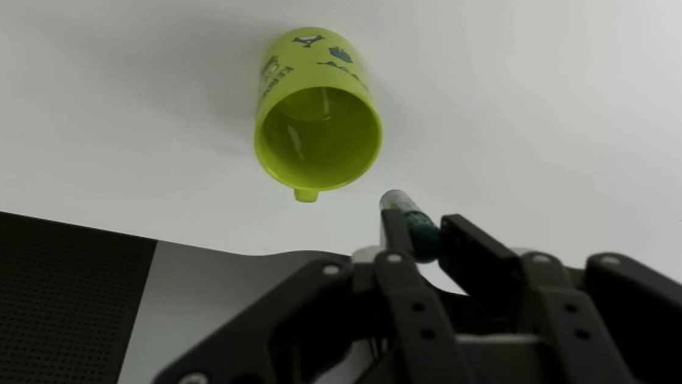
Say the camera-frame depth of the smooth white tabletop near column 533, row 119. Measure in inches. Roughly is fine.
16
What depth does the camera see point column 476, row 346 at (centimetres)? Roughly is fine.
9
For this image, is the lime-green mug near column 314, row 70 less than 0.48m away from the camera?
Yep
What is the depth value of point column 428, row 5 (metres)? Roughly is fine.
0.34
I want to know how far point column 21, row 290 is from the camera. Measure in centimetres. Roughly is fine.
66
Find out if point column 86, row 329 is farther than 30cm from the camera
Yep
